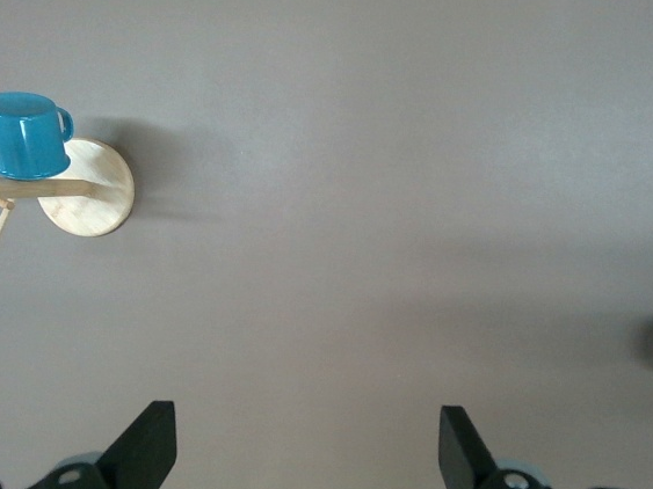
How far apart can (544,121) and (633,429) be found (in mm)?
466

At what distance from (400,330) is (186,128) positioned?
40.2 cm

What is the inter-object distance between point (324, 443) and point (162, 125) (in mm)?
504

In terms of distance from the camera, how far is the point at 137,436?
124 mm

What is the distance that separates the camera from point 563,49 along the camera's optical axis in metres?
0.571

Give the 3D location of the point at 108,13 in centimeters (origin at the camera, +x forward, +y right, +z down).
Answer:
(59.0, -28.0, -29.7)

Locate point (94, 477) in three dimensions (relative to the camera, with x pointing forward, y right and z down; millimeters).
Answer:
(104, -55, 55)

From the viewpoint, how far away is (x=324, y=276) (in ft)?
2.044

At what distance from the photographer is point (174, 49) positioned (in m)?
0.592

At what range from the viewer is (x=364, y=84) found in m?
0.587

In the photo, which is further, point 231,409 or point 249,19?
point 231,409

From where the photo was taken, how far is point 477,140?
1.936ft

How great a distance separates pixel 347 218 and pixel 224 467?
1.379 feet

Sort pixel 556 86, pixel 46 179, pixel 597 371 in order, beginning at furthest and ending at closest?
pixel 597 371 → pixel 556 86 → pixel 46 179

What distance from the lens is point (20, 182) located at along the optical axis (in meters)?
0.486

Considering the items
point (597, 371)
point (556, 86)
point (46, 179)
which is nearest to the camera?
point (46, 179)

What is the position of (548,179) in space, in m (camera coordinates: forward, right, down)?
(0.592, 0.295, -0.087)

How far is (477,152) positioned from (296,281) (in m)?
0.298

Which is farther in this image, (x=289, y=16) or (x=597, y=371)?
(x=597, y=371)

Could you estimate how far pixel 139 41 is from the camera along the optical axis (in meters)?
0.593

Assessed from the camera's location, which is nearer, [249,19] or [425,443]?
[249,19]

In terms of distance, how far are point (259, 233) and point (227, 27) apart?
26.8 cm

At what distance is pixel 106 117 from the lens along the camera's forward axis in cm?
60.8
